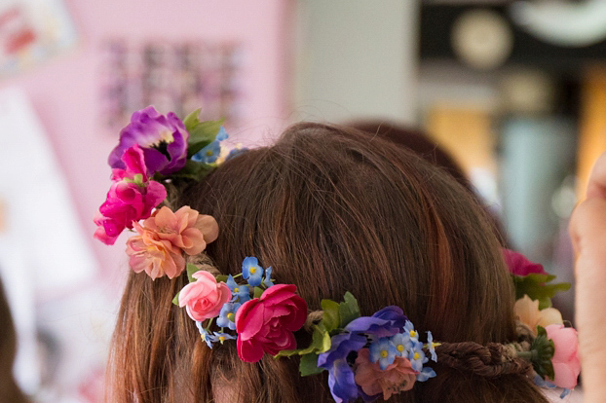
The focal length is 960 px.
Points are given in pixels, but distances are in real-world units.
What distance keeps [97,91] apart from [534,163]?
7.34 meters

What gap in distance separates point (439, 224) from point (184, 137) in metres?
0.22

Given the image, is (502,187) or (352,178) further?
(502,187)

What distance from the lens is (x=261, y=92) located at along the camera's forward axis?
200 cm

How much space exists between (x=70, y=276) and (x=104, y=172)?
228mm

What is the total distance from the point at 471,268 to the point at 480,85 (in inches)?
360

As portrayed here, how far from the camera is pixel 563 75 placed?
8906 millimetres

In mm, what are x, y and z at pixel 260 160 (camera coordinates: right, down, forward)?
(-33, -32, 746)

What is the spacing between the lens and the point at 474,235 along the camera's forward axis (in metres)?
0.71

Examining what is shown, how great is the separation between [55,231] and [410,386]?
4.77 ft

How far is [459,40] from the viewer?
21.6 ft

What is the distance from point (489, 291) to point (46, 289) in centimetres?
143

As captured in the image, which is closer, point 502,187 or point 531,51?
point 531,51

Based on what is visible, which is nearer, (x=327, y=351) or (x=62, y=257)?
(x=327, y=351)

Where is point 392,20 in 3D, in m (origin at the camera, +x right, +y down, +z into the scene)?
(0.26, -0.53, 2.87)

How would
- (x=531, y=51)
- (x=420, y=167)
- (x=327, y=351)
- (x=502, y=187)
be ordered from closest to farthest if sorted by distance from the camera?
(x=327, y=351) < (x=420, y=167) < (x=531, y=51) < (x=502, y=187)

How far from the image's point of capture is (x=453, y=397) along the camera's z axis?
0.69m

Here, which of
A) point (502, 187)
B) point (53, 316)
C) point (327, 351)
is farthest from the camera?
point (502, 187)

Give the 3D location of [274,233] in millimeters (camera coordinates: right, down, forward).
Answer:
(-21, 23, 690)

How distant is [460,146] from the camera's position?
1042 cm

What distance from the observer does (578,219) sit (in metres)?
0.52

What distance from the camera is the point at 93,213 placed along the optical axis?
6.48 feet

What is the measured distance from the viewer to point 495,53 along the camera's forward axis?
660 centimetres
